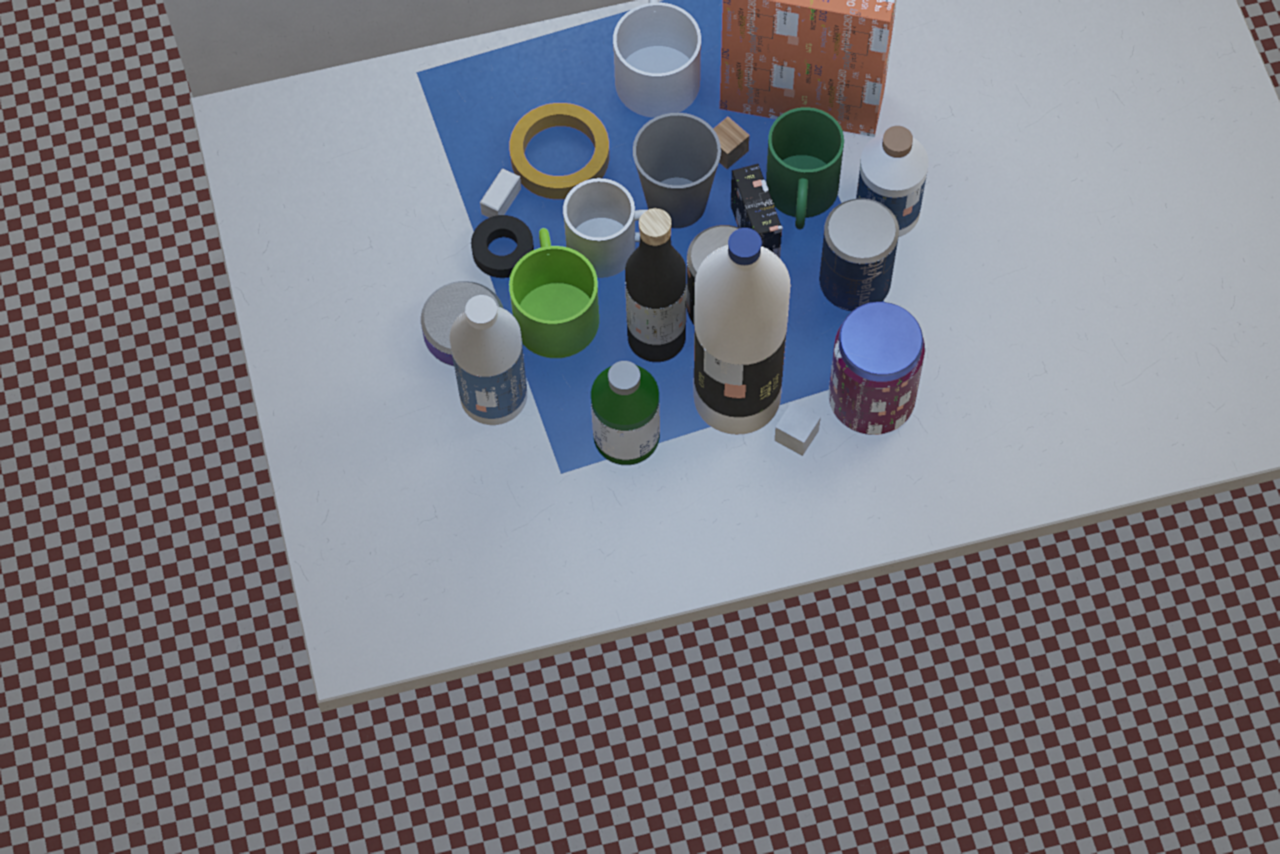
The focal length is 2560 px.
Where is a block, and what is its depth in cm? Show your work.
Location: (500, 194)
Edge pixels: (487, 216), (514, 174)
Size in pixels = sqrt((514 - 487)^2 + (216 - 174)^2) = 50 px
Actual size: about 5.3 cm
Distance from the camera = focal length * actual size / size in pixels = 2560 * 5.3 / 50 = 271.4 cm
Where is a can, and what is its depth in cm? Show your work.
Location: (858, 253)
Edge pixels: (822, 251), (894, 259)
Size in pixels = sqrt((894 - 822)^2 + (259 - 251)^2) = 72 px
Actual size: about 7.1 cm
Distance from the camera = focal length * actual size / size in pixels = 2560 * 7.1 / 72 = 252.4 cm
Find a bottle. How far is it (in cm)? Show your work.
Location: (488, 362)
Edge pixels: (454, 364), (522, 355)
Size in pixels = sqrt((522 - 454)^2 + (364 - 355)^2) = 69 px
Actual size: about 6.6 cm
Distance from the camera = focal length * actual size / size in pixels = 2560 * 6.6 / 69 = 244.9 cm
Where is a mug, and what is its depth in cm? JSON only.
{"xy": [601, 224], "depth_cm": 265.7}
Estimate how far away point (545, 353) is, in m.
2.59
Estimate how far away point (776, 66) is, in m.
2.62
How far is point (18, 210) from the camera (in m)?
3.45
